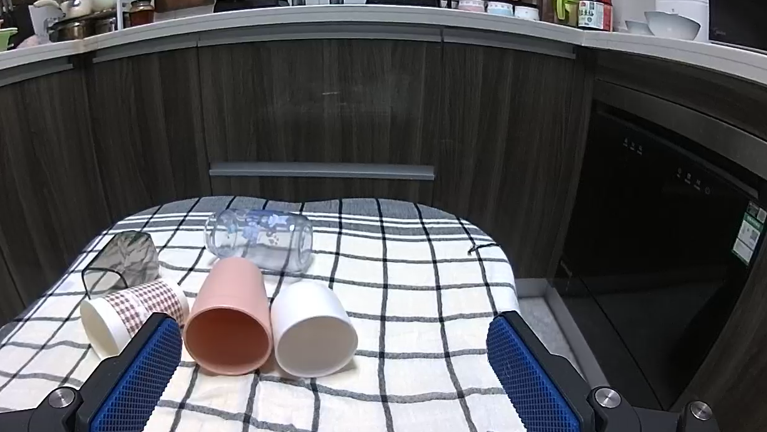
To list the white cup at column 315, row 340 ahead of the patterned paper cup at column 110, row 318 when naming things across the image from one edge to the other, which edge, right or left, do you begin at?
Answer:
right
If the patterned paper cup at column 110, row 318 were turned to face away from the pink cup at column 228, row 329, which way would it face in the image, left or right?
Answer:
left
